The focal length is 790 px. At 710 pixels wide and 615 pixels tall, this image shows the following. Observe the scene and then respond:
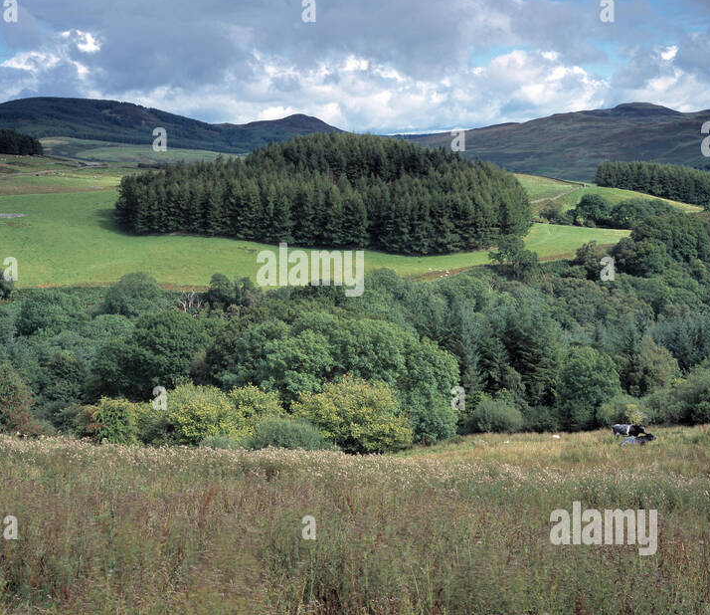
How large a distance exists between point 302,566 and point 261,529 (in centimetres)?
80

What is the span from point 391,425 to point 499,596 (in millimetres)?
35802

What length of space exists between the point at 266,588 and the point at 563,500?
6.14 meters

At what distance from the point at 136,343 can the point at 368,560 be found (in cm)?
5167

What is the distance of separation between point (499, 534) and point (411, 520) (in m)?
0.97

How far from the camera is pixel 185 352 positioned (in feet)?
180

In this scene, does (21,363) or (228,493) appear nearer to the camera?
(228,493)

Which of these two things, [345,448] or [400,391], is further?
[400,391]

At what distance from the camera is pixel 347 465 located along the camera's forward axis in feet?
42.0

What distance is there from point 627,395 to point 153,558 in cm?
6541

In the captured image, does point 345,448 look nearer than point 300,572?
No

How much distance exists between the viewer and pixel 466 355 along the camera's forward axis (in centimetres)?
6931

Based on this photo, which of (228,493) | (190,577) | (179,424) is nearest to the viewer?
(190,577)

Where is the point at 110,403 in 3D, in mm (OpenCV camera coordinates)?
(-13612, 5369, 43390)

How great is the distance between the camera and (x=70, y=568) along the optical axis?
5.96m

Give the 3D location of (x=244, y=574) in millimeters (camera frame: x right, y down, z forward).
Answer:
(-784, 1883, 5525)

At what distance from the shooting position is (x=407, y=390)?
50.8m

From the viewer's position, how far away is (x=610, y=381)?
63019 millimetres

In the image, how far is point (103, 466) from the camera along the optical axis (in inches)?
429

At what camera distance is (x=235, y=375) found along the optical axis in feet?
159

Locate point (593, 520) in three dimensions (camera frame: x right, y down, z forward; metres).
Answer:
(2.48, 2.23, 8.41)

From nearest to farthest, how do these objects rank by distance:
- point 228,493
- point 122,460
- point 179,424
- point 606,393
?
1. point 228,493
2. point 122,460
3. point 179,424
4. point 606,393

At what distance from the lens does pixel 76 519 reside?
7.16 meters
